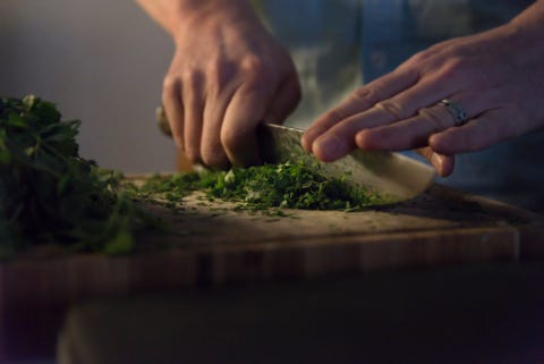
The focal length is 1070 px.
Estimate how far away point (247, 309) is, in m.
0.636
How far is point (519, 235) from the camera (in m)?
0.716
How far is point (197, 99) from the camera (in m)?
0.990
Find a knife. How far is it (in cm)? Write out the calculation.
Pixel: (350, 166)
Edge pixels: (155, 116), (430, 184)
Span in the image = √((430 - 155)² + (184 - 116)²) = 283 px
Real span ≈ 20.7 cm
Depth = focal length · real span / span in the image = 1070 · 20.7 / 283 = 78.3 cm
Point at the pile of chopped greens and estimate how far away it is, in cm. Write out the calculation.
Pixel: (269, 188)
Edge pixels: (146, 184), (382, 200)
Span in the image = √((382 - 146)² + (200 - 184)²) = 237 px
Real span ≈ 18.4 cm
Depth = focal length · real span / span in the image = 1070 · 18.4 / 237 = 83.1 cm
